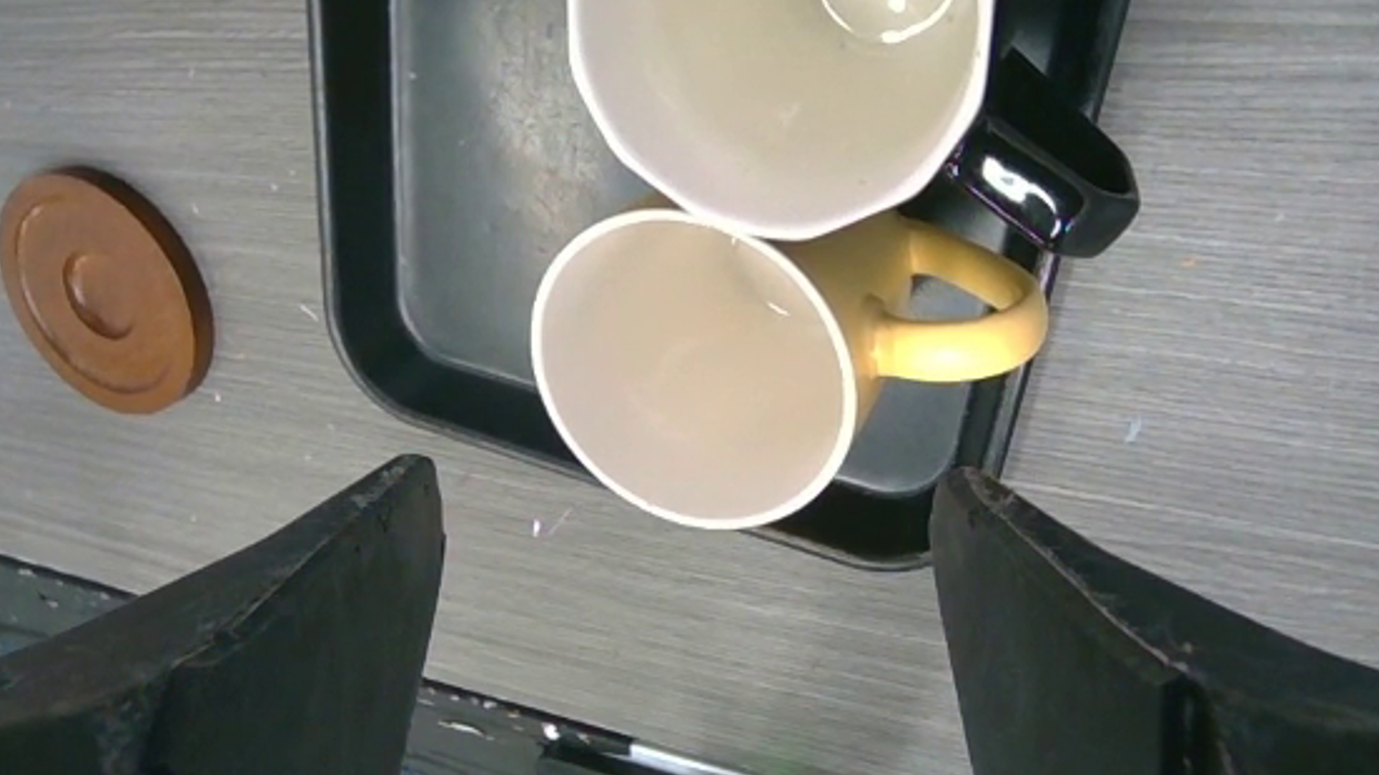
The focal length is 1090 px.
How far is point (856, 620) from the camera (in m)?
0.391
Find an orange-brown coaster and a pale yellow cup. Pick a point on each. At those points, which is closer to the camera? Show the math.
Orange-brown coaster: pixel (104, 279), depth ~ 46.0 cm
Pale yellow cup: pixel (723, 339), depth ~ 28.1 cm
Comparison: 28.1 < 46.0
Closer to the camera: pale yellow cup
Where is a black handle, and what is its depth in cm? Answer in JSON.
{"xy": [1041, 164], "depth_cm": 20.6}
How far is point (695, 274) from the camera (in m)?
0.272
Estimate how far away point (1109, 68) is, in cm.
26.9
